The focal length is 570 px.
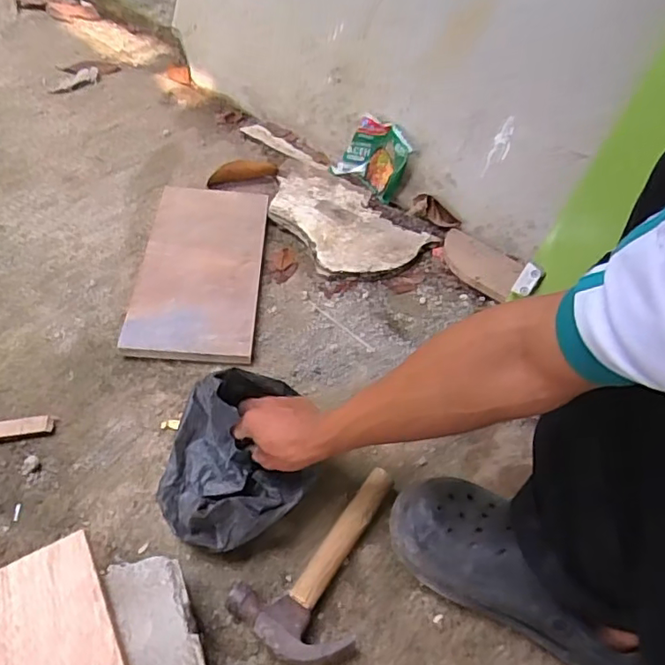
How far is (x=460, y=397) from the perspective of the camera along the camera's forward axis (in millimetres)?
427

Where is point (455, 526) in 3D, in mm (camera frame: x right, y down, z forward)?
(122, 193, 565)

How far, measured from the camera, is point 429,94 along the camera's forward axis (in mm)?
949

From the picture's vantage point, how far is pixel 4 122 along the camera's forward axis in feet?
3.48

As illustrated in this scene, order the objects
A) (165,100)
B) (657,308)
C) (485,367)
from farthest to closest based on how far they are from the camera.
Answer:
(165,100)
(485,367)
(657,308)

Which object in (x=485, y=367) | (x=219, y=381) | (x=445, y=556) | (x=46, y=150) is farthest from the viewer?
(x=46, y=150)

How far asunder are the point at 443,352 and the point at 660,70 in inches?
16.37

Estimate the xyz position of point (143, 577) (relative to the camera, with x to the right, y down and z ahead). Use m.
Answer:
(-0.173, 0.224, 0.521)

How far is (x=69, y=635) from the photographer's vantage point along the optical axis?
1.574 feet

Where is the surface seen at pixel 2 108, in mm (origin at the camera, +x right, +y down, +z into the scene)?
(-630, -426, 1084)

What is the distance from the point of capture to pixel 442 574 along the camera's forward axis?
556 millimetres

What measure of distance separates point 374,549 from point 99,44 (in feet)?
4.05

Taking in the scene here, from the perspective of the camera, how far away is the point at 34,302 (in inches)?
31.71

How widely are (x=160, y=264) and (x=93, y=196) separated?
0.24m

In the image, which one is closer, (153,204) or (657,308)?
(657,308)

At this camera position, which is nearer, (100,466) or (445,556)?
(445,556)

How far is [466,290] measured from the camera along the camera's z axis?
889 millimetres

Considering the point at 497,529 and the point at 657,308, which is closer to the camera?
the point at 657,308

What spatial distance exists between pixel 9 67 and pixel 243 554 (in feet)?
3.65

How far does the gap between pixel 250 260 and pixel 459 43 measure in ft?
1.61

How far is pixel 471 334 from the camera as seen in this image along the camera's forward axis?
0.41m

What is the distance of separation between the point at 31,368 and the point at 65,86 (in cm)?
69.7

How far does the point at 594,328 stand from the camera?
0.33 m
